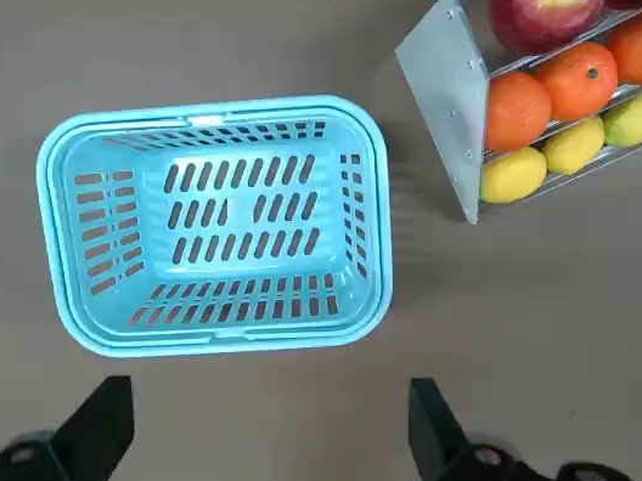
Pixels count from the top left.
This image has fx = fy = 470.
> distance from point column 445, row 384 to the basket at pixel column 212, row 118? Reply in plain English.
I'd say 18.6 inches.
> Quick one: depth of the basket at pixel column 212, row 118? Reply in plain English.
I'd say 16.6 inches.
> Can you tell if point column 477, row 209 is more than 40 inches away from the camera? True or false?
false
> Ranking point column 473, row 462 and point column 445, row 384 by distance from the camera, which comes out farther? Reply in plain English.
It would be point column 445, row 384.
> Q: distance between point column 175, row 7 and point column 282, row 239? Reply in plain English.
They're about 12.4 inches apart.
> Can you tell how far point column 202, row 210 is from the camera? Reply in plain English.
Its depth is about 23.9 inches.
